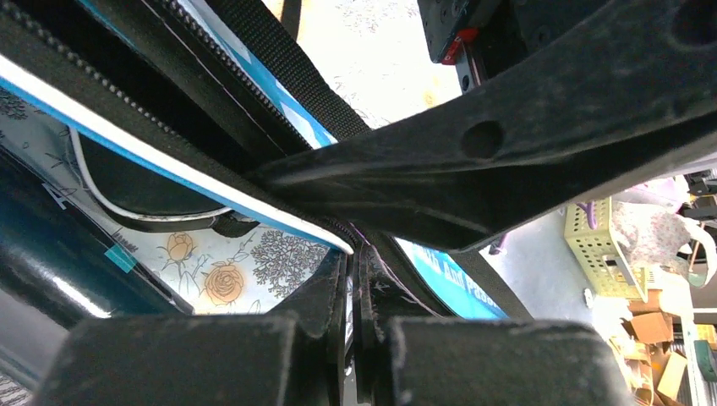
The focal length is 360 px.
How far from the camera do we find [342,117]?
186 millimetres

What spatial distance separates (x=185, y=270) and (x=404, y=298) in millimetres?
196

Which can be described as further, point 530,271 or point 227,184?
point 530,271

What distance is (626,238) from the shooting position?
2.242ft

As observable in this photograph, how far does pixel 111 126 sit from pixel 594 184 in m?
0.096

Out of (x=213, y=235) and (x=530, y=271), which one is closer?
(x=213, y=235)

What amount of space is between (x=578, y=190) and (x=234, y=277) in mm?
233

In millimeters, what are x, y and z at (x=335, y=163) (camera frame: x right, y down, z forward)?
(-6, -11, 90)

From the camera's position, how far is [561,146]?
61mm

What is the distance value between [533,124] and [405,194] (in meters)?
0.046

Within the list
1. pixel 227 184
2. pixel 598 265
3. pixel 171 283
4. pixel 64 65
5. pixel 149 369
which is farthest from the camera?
pixel 598 265

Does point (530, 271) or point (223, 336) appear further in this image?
point (530, 271)

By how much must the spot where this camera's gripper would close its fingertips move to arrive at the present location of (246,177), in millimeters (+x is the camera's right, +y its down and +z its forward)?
(-30, -27, -46)

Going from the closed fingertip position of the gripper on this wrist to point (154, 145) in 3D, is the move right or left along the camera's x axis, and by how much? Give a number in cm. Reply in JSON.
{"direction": "left", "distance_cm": 4.1}

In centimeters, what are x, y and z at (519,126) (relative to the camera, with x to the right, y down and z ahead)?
(2.9, -1.5, 6.6)

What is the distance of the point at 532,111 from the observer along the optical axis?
0.211 ft

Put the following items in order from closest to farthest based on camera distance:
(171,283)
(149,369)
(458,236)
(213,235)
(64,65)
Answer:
(149,369) → (64,65) → (458,236) → (171,283) → (213,235)

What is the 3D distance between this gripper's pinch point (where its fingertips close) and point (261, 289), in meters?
0.147

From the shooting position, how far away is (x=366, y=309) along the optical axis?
0.080 metres

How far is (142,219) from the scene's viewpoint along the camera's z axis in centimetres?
20.4

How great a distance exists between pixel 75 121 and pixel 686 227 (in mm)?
868

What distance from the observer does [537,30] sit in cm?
9.1

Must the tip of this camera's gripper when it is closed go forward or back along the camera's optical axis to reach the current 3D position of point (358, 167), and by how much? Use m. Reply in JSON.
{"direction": "back", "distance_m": 0.062}

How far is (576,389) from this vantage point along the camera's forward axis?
0.097ft

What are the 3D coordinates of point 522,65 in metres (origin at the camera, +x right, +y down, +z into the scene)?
(0.030, -0.026, 0.066)

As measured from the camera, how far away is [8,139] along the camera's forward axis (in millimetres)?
192

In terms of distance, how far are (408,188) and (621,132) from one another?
0.184 ft
